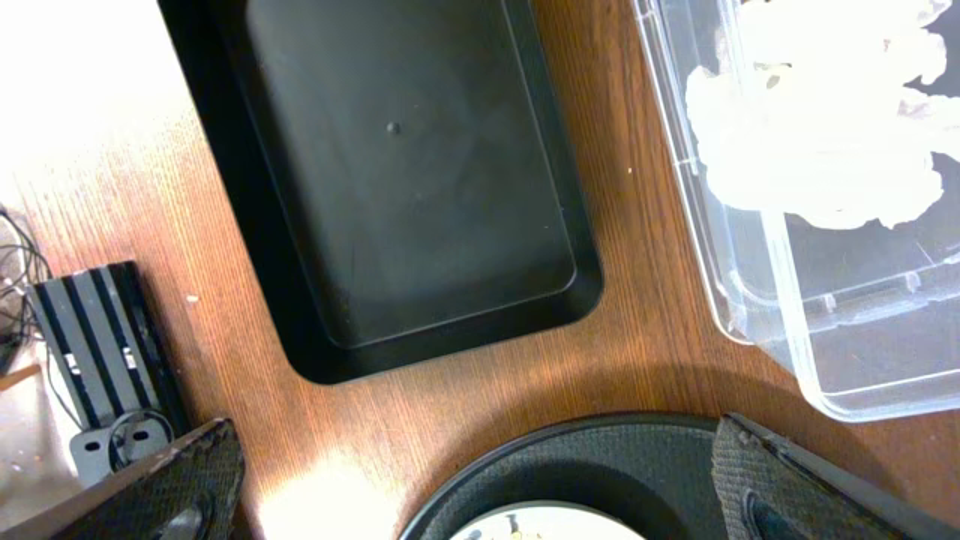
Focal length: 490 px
The black tray at (375,99): lateral and vertical shift needed to align the TCP?
(A) 0.06 meters left / 0.04 meters up
(B) 0.06 meters left / 0.04 meters down
(C) 0.06 meters right / 0.04 meters up
(D) 0.06 meters right / 0.04 meters down
A
What distance along the pointing axis separates the jaws from the black tray at (375,99)?
(A) 0.50 meters
(B) 0.24 meters
B
